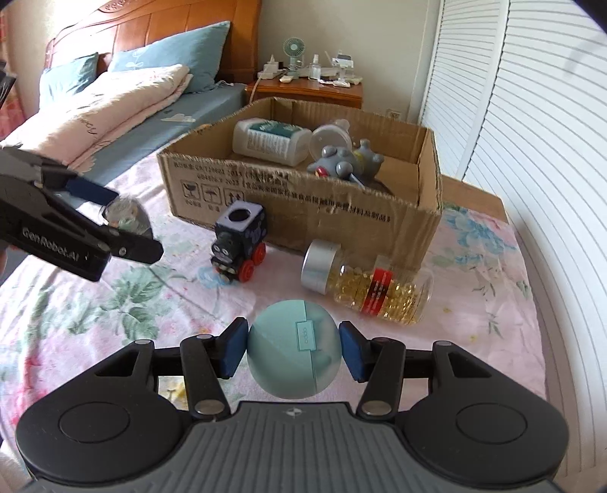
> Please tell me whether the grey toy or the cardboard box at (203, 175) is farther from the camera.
The grey toy.
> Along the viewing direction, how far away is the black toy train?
Roughly 202 millimeters.
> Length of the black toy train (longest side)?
Roughly 62 millimeters.
